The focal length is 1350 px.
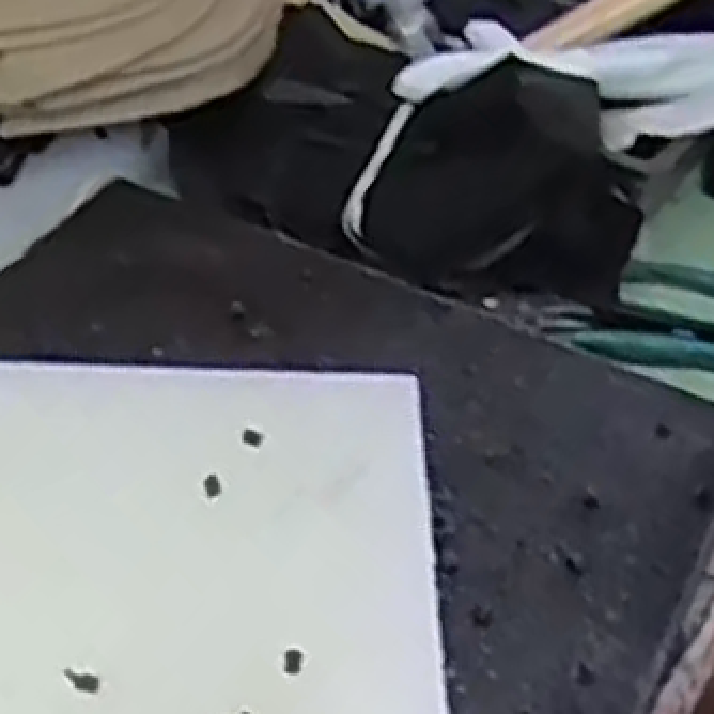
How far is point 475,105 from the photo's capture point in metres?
0.583

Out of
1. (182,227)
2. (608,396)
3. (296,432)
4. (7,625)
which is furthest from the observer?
(182,227)

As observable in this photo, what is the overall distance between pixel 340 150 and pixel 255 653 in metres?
0.283

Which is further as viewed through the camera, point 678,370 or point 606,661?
point 678,370

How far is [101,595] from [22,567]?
0.093ft

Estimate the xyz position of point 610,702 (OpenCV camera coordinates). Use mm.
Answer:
(78, 106, 425)

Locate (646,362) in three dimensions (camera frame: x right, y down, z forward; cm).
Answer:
(12.1, 0.2, 56.9)

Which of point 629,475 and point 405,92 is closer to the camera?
point 629,475

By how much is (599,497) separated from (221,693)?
6.40 inches

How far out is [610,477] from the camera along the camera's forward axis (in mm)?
488

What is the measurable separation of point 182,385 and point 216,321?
7.4cm

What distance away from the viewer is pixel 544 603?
1.471 feet

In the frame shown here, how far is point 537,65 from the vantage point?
618mm

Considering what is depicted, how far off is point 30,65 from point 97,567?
0.275 m

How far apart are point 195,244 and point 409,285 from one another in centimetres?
9.3

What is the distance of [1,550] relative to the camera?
422 millimetres

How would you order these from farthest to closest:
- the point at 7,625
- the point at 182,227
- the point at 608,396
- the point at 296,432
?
1. the point at 182,227
2. the point at 608,396
3. the point at 296,432
4. the point at 7,625

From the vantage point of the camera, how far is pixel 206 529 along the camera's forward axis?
428 millimetres

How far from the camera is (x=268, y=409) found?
465mm

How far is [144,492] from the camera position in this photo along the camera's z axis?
0.437 meters

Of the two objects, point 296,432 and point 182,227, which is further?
point 182,227

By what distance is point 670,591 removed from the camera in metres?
0.453

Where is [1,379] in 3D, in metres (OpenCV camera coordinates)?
(-0.126, 0.008, 0.474)
